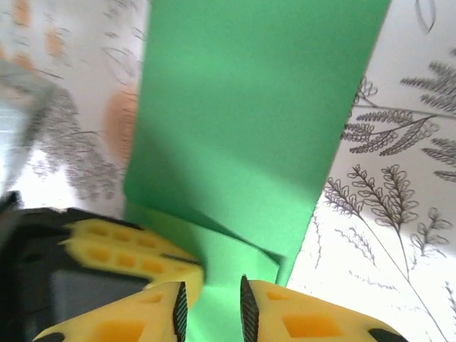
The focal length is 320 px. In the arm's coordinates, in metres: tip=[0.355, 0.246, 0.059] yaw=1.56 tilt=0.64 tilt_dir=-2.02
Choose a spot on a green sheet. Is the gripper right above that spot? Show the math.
Green sheet: pixel (255, 61)
Where the gripper would land: (276, 241)
Gap right in the picture ≈ -0.009 m
Gap up in the picture ≈ 0.072 m
Picture right, in the arm's axes = (cos(yaw), sin(yaw)) = (cos(1.56), sin(1.56)) = (0.011, 1.000)
Picture up, in the arm's axes = (-sin(yaw), cos(yaw)) = (-1.000, 0.011)
Move = gap right × picture right + gap up × picture up = -0.009 × (0.011, 1.000) + 0.072 × (-1.000, 0.011) = (-0.072, -0.008) m
New position = tip + move = (0.355, 0.246) + (-0.072, -0.008) = (0.283, 0.238) m
Distance to move = √((-0.072)² + (-0.008)²) = 0.072 m
Lined up (within 0.02 m)? 0.072 ≥ 0.02, so no
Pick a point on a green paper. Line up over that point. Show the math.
Green paper: pixel (214, 329)
Where the gripper would land: (276, 241)
Gap right in the picture ≈ -0.033 m
Gap up in the picture ≈ -0.055 m
Picture right, in the arm's axes = (cos(yaw), sin(yaw)) = (cos(1.56), sin(1.56)) = (0.011, 1.000)
Picture up, in the arm's axes = (-sin(yaw), cos(yaw)) = (-1.000, 0.011)
Move = gap right × picture right + gap up × picture up = -0.033 × (0.011, 1.000) + (-0.055) × (-1.000, 0.011) = (0.055, -0.034) m
New position = tip + move = (0.355, 0.246) + (0.055, -0.034) = (0.410, 0.212) m
Distance to move = √(0.055² + (-0.034)²) = 0.065 m
Lined up already (within 0.02 m)? 0.065 ≥ 0.02, so no
